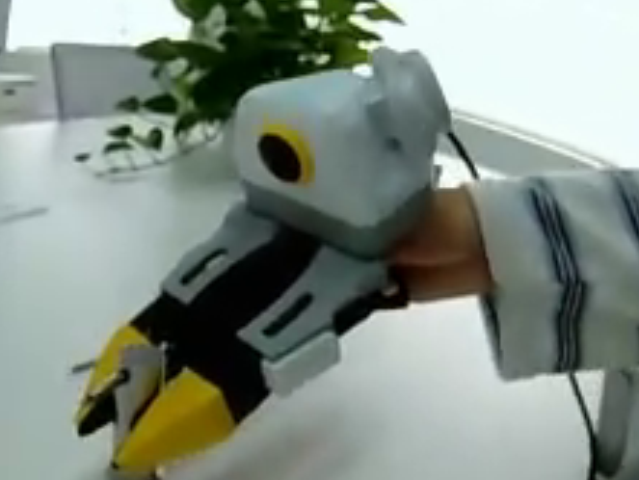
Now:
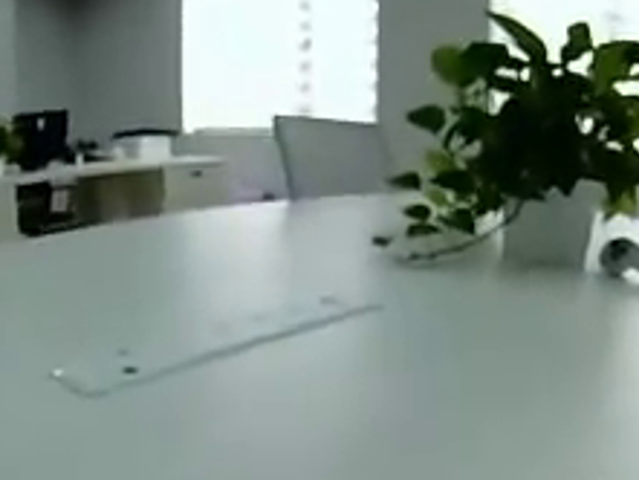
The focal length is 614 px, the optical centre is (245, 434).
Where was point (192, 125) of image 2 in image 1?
[15, 43]
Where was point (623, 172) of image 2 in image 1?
hidden
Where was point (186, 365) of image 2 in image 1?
out of view
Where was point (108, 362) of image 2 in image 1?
out of view
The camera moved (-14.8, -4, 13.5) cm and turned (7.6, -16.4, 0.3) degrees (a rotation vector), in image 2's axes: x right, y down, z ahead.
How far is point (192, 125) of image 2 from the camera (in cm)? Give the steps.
Same point in image 1: (15, 43)
Lens distortion: too large to triangulate
Estimated depth: about 376.7 cm
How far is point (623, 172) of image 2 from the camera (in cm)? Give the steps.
Same point in image 1: hidden, so can't triangulate
Estimated depth: about 62.5 cm
